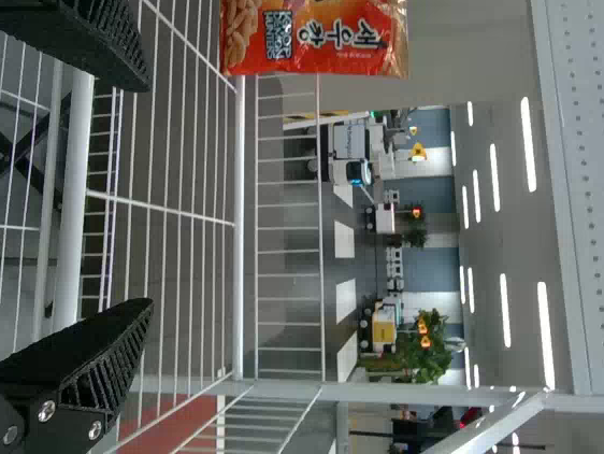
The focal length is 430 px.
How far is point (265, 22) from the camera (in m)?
0.459
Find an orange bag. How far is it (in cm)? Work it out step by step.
Pixel: (314, 8)
Edges: (220, 8), (405, 8)
Apparent size = 405 − 220 = 185 px
Physical size ≈ 20.5 cm
Distance = focal length × physical size ÷ apparent size = 430 × 20.5 ÷ 185 = 47.6 cm
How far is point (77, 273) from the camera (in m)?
0.257
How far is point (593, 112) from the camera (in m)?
0.432
